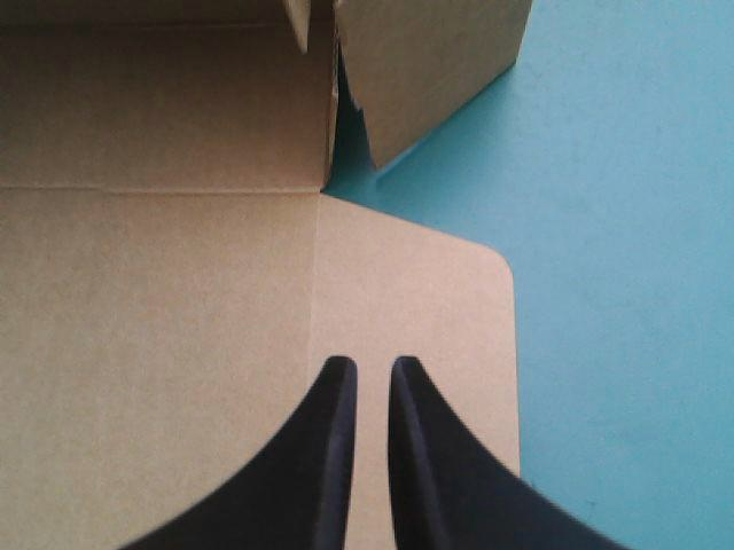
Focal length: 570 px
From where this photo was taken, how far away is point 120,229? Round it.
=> That's 30 cm.
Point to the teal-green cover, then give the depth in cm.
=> 619,172, 28 cm
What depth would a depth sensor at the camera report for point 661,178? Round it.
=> I'd say 28 cm.
